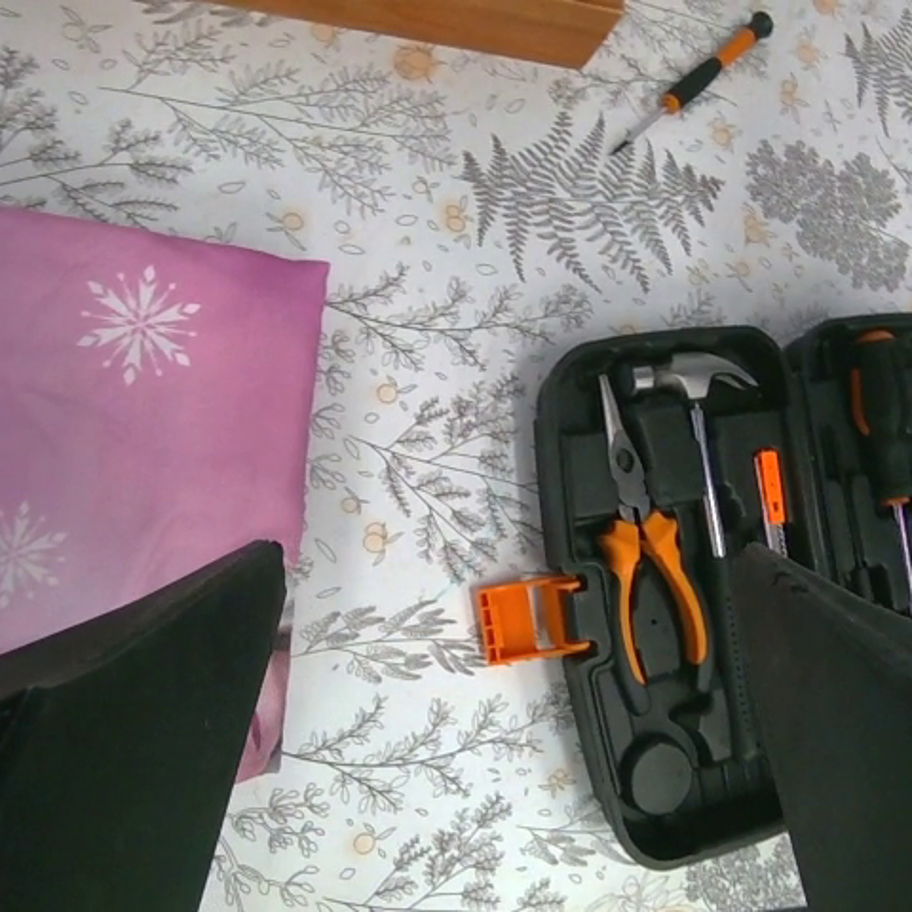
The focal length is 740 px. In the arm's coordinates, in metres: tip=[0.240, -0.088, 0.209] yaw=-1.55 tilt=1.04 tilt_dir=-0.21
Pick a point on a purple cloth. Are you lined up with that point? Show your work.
Purple cloth: pixel (111, 379)
Spot straight below the gripper: (354, 556)
Offset right in the image ~ -0.097 m
Offset up in the image ~ 0.065 m
Image right, in the arm's axes = (cos(yaw), sin(yaw)) = (cos(-1.55), sin(-1.55)) = (0.021, -1.000)
Image up, in the arm's axes = (-sin(yaw), cos(yaw)) = (1.000, 0.021)
Move = offset right * image right + offset up * image up = -0.097 * (0.021, -1.000) + 0.065 * (1.000, 0.021) = (0.063, 0.098) m
New position = tip + move = (0.240, -0.088) + (0.063, 0.098) = (0.303, 0.010) m
Length of the move = sqrt(0.063**2 + 0.098**2) = 0.117 m
Lined up (within 0.02 m)? 0.117 >= 0.02, so no
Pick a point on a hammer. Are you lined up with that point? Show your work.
Hammer: pixel (690, 371)
Spot straight below the gripper: (354, 556)
Offset right in the image ~ 0.163 m
Offset up in the image ~ 0.094 m
Image right, in the arm's axes = (cos(yaw), sin(yaw)) = (cos(-1.55), sin(-1.55)) = (0.021, -1.000)
Image up, in the arm's axes = (-sin(yaw), cos(yaw)) = (1.000, 0.021)
Move = offset right * image right + offset up * image up = 0.163 * (0.021, -1.000) + 0.094 * (1.000, 0.021) = (0.097, -0.161) m
New position = tip + move = (0.240, -0.088) + (0.097, -0.161) = (0.337, -0.249) m
Length of the move = sqrt(0.097**2 + (-0.161)**2) = 0.188 m
Lined up (within 0.02 m)? 0.188 >= 0.02, so no
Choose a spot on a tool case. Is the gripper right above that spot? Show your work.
Tool case: pixel (681, 778)
Spot straight below the gripper: (354, 556)
Offset right in the image ~ 0.157 m
Offset up in the image ~ -0.108 m
Image right, in the arm's axes = (cos(yaw), sin(yaw)) = (cos(-1.55), sin(-1.55)) = (0.021, -1.000)
Image up, in the arm's axes = (-sin(yaw), cos(yaw)) = (1.000, 0.021)
Move = offset right * image right + offset up * image up = 0.157 * (0.021, -1.000) + (-0.108) * (1.000, 0.021) = (-0.105, -0.159) m
New position = tip + move = (0.240, -0.088) + (-0.105, -0.159) = (0.135, -0.247) m
Length of the move = sqrt((-0.105)**2 + (-0.159)**2) = 0.191 m
Lined up (within 0.02 m)? 0.191 >= 0.02, so no
